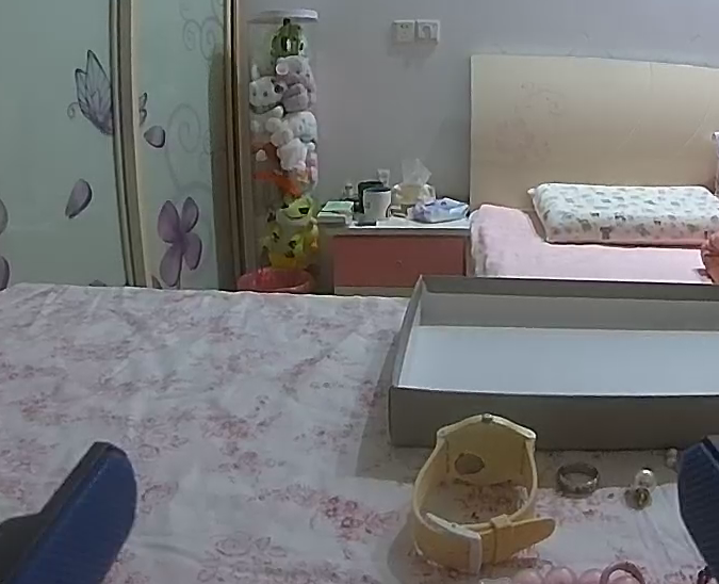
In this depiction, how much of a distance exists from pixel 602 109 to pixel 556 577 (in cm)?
219.2

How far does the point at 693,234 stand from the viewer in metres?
1.785

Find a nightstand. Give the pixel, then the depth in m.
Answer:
[398,242], 2.092 m

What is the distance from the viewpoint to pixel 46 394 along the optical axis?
0.398m

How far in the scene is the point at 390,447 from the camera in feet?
1.137

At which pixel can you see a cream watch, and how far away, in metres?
[479, 502], 0.294 metres

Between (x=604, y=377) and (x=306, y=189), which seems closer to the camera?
(x=604, y=377)

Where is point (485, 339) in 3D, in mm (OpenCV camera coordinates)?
(94, 36, 484)

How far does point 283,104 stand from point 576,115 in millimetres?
1023

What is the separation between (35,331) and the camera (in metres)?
0.508

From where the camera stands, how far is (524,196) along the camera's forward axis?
2.258 meters

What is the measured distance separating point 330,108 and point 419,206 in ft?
1.680

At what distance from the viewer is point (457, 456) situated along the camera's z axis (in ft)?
0.989

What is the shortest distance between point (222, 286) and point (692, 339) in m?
2.032

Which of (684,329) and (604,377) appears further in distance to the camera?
(684,329)

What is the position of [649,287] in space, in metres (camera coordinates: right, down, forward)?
(0.235, -0.003, 0.497)

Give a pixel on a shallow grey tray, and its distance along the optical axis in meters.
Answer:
[638,412], 0.315 meters

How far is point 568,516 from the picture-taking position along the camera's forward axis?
0.279 metres

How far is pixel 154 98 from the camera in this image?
1.705 metres

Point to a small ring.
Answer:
(577,479)

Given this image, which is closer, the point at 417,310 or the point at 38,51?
the point at 417,310
